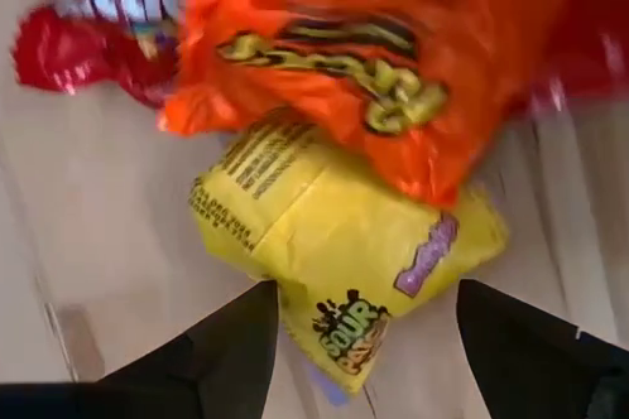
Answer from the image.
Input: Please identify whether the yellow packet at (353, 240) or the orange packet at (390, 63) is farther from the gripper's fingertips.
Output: The orange packet
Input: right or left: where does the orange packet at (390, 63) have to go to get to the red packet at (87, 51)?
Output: Left
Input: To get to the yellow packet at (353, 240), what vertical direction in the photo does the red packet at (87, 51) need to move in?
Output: Down
